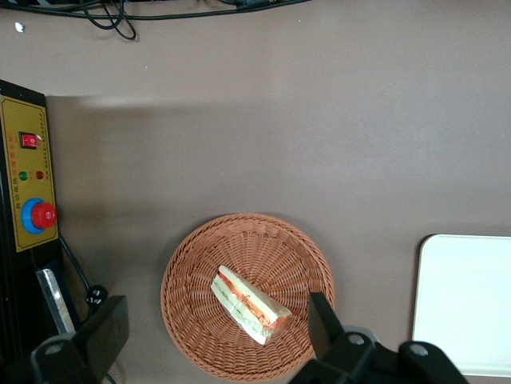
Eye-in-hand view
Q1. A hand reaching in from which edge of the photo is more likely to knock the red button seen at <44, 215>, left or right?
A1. Left.

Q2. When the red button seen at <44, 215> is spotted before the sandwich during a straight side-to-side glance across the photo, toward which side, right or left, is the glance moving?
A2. Right.

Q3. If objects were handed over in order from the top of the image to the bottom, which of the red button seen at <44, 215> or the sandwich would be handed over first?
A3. The red button.

